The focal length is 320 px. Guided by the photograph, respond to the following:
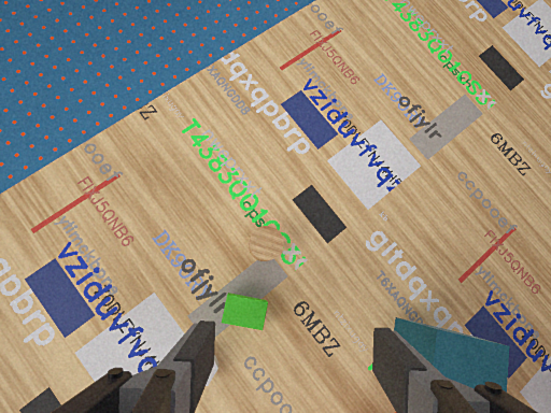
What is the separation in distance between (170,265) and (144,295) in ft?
0.079

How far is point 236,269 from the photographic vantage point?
214mm

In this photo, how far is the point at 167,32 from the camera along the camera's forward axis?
1.165 metres

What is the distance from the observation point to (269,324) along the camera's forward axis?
0.685ft

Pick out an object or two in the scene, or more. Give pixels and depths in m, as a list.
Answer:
- block (244, 311): 0.193 m
- cylinder (266, 243): 0.195 m

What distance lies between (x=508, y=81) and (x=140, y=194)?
30.8 cm

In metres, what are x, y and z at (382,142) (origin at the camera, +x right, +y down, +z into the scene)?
(0.082, -0.049, 0.244)

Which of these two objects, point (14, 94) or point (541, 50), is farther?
point (14, 94)

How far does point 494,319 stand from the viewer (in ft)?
0.740

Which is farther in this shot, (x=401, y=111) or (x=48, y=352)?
(x=401, y=111)

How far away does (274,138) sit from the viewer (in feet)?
0.773

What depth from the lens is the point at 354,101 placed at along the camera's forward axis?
24.9 centimetres

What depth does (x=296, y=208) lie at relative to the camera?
227mm

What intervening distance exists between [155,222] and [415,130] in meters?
0.206

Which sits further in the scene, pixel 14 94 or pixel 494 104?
pixel 14 94

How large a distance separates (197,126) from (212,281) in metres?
0.110

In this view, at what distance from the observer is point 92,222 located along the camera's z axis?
21.0cm

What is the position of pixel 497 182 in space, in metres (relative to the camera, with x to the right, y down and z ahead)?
(0.173, -0.019, 0.248)
